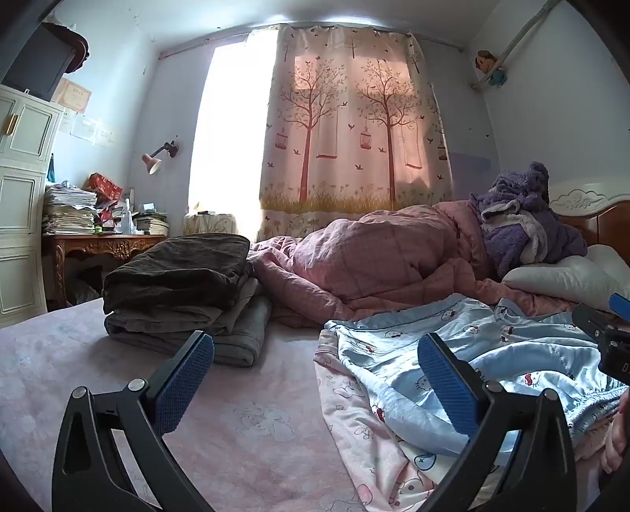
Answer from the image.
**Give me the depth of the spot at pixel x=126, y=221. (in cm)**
Close to 105.2 cm.

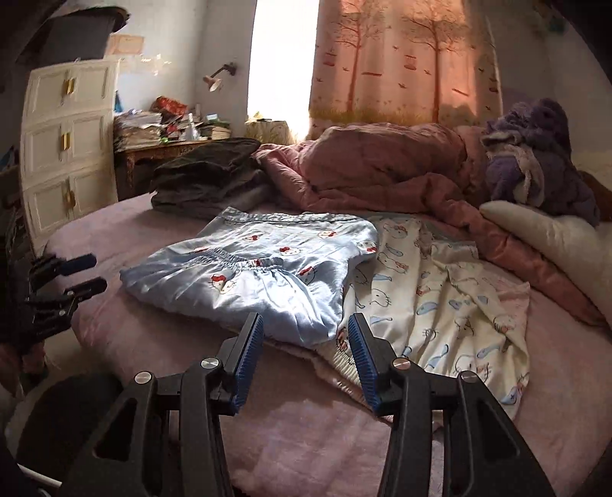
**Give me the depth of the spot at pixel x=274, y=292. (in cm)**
Close to 20.1 cm.

